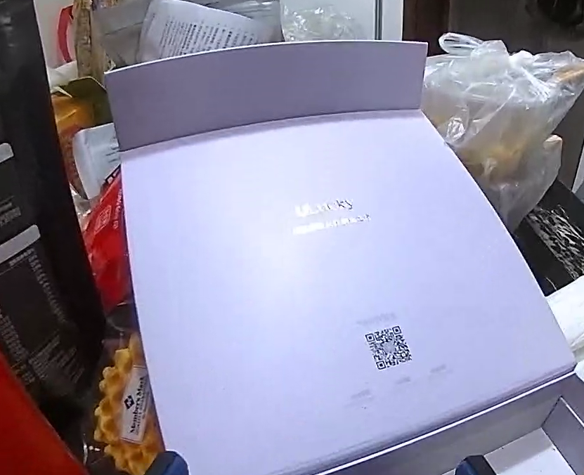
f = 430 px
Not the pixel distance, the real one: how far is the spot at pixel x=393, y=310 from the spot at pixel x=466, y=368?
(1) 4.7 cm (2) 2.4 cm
(1) 4.7 cm

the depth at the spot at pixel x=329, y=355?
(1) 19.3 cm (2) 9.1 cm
(1) 19.3 cm

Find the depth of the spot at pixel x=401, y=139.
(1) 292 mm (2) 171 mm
(1) 292 mm

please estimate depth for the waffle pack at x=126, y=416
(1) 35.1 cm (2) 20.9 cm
(2) 20.9 cm

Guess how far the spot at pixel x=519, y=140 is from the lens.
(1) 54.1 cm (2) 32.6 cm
(2) 32.6 cm

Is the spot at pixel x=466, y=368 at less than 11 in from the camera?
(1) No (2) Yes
(2) Yes

